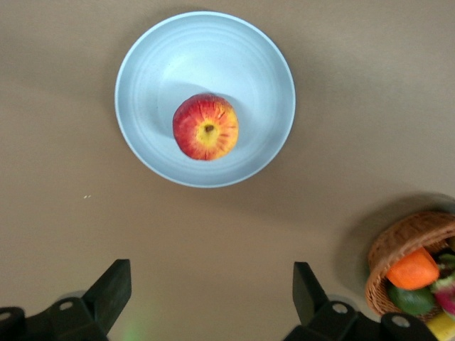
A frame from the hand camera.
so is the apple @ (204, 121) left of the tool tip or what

Yep

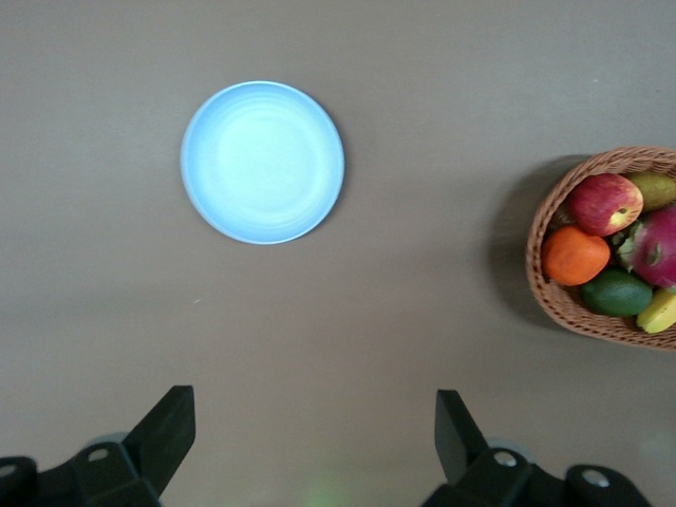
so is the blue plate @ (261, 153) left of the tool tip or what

Yep

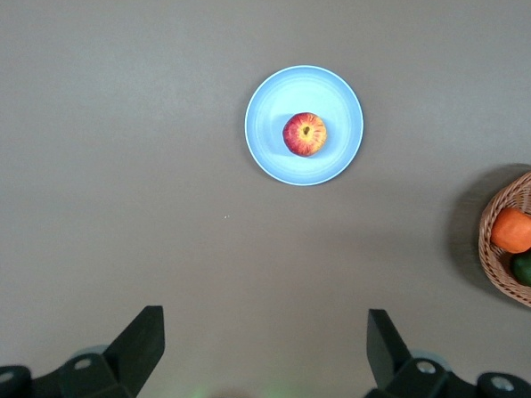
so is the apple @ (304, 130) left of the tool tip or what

Nope

